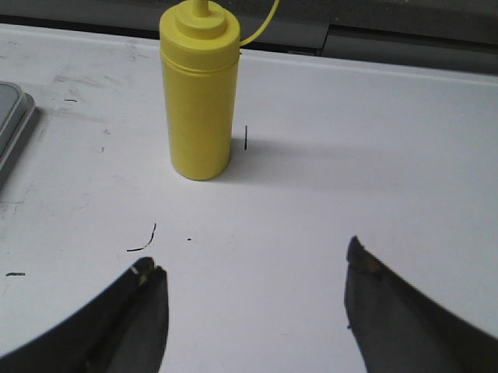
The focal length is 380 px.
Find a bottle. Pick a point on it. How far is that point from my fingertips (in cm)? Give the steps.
Where the fingertips would meet: at (256, 282), depth ~ 11.7 cm
Bottle: at (199, 31), depth ~ 27.0 cm
Forward = object depth - fingertip depth = 27.0 - 11.7 = 15.3 cm
Right of the fingertips ~ -3.6 cm
Down from the fingertips ~ -13.4 cm
Total distance = sqrt(forward**2 + right**2 + down**2) = sqrt(15.3**2 + (-3.6)**2 + (-13.4)**2) = 20.7 cm
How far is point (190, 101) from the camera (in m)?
0.306
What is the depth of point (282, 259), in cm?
36.1
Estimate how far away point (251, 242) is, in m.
0.367
